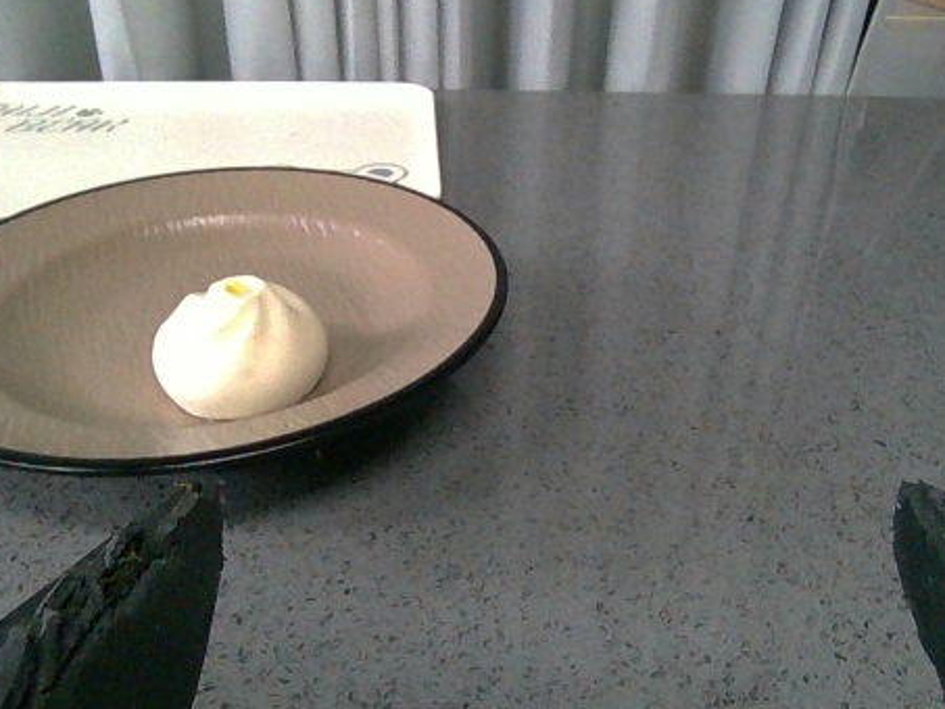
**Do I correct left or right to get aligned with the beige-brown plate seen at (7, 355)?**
Left.

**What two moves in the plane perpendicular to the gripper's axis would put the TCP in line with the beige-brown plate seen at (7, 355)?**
Left 170 mm, down 86 mm.

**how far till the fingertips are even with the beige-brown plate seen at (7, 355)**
Approx. 167 mm.

